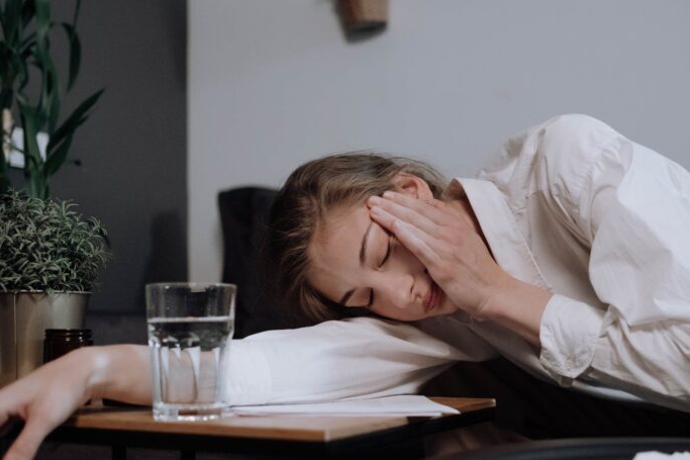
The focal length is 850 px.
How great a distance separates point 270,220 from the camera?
136cm

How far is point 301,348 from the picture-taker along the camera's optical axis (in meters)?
1.09

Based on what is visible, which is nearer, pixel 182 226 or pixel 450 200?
pixel 450 200

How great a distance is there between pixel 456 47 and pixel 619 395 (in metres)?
1.62

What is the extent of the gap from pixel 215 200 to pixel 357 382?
1812 mm

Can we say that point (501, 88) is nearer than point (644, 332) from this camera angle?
No

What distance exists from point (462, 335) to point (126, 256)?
1544mm

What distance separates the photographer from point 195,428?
77cm

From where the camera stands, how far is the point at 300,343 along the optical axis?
1104 millimetres

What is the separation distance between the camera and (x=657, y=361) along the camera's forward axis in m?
0.94

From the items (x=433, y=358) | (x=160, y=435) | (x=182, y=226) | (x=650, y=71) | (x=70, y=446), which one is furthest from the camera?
(x=182, y=226)

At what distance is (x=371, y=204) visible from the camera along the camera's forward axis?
1.17 m

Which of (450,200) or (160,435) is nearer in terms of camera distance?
(160,435)

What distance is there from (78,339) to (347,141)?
5.58 ft

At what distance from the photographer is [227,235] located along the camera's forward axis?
2.39 m

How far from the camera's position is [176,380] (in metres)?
0.85

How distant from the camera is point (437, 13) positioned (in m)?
2.57

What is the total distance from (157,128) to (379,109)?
0.72m

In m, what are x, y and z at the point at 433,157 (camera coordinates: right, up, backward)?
(0.27, 0.22, -2.55)

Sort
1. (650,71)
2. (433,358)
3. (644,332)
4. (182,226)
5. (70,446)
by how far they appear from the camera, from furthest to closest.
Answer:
(182,226), (650,71), (70,446), (433,358), (644,332)

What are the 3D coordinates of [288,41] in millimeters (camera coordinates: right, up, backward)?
(-182, 609, -2788)

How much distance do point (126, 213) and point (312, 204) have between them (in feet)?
4.84

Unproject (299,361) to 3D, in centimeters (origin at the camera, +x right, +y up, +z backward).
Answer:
(-6, -17, -108)
